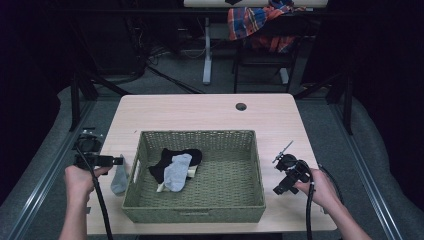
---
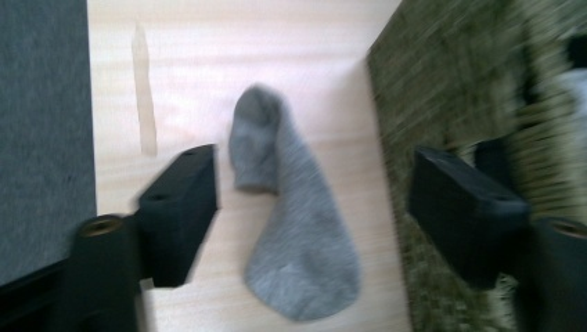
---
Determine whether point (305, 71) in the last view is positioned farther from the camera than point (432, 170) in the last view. Yes.
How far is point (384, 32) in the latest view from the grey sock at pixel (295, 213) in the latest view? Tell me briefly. About 12.9 centimetres.
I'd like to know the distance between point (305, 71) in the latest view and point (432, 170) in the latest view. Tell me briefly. Roughly 14.4 centimetres.
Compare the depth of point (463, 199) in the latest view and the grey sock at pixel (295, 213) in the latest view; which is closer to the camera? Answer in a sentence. The closer one is point (463, 199) in the latest view.
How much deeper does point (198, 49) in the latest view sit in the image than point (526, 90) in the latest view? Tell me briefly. Around 9.9 centimetres, I think.
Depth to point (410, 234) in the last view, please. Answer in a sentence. It's roughly 18.6 centimetres from the lens.
